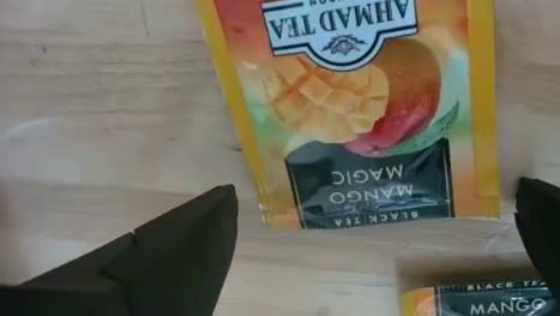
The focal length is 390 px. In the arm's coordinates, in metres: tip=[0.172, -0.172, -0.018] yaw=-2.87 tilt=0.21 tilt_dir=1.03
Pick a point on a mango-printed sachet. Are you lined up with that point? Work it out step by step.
Mango-printed sachet: pixel (354, 72)
Where the gripper would land: (374, 190)
Offset right in the picture: about -0.005 m
Offset up in the picture: about 0.039 m
Picture right, in the arm's axes = (cos(yaw), sin(yaw)) = (cos(-2.87), sin(-2.87)) = (-0.963, -0.268)
Picture up, in the arm's axes = (-sin(yaw), cos(yaw)) = (0.268, -0.963)
Move = offset right * picture right + offset up * picture up = -0.005 * (-0.963, -0.268) + 0.039 * (0.268, -0.963) = (0.015, -0.036) m
New position = tip + move = (0.172, -0.172) + (0.015, -0.036) = (0.187, -0.208) m
Length of the move = sqrt(0.015^2 + (-0.036)^2) = 0.039 m
Lined up (within 0.02 m)? 0.039 >= 0.02, so no
